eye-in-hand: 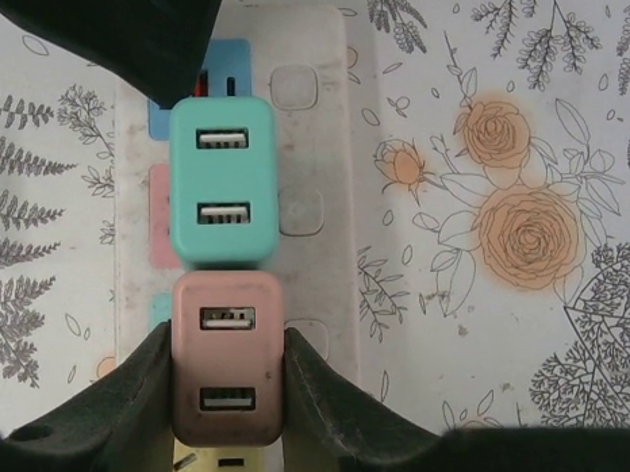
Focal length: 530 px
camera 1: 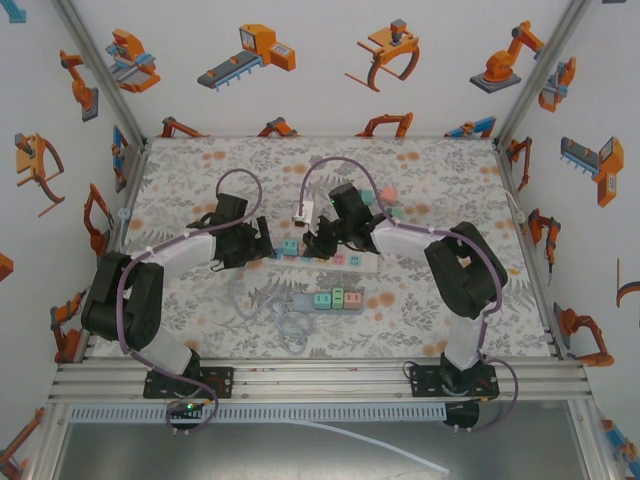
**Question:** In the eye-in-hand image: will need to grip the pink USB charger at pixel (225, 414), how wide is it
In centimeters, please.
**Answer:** 2.4 cm

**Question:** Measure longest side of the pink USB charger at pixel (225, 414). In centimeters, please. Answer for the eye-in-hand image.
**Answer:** 3.8 cm

